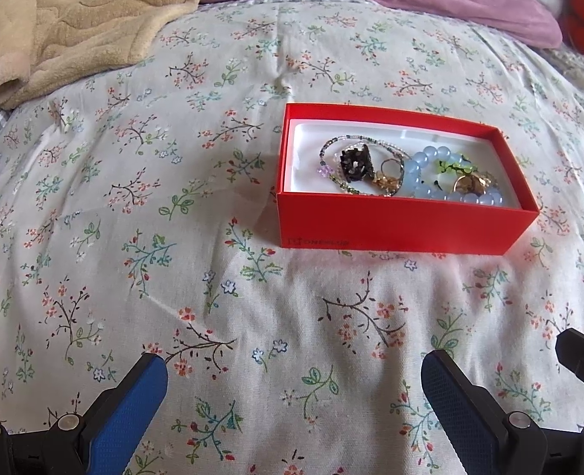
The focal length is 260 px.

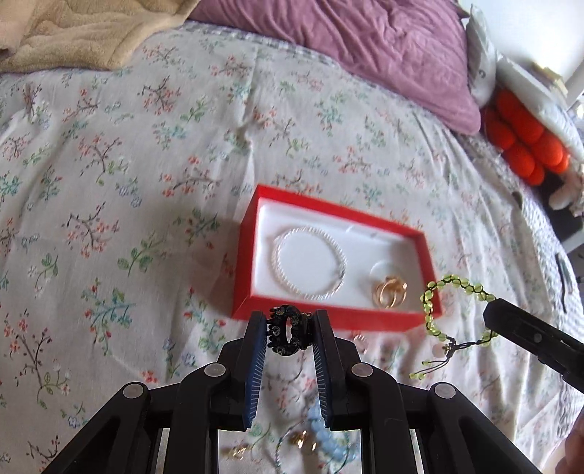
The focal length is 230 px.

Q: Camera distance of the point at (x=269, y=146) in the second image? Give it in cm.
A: It's 30.5 cm away.
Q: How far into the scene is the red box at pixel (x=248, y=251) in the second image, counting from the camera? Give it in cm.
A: 18.9 cm.
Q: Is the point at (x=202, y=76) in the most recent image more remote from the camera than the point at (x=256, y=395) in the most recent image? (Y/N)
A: Y
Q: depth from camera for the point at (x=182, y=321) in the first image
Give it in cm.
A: About 18.7 cm.
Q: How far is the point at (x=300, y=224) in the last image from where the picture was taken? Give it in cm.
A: Estimated at 22.7 cm.
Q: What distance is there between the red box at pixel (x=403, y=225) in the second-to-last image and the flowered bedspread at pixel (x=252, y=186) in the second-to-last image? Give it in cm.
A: About 12.2 cm, straight-line.
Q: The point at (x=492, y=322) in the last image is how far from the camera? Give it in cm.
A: Depth: 11.8 cm.
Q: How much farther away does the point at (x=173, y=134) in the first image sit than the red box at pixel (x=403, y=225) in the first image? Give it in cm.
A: 9.9 cm more distance.
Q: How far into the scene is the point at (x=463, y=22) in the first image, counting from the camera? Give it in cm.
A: It's about 45.3 cm away.
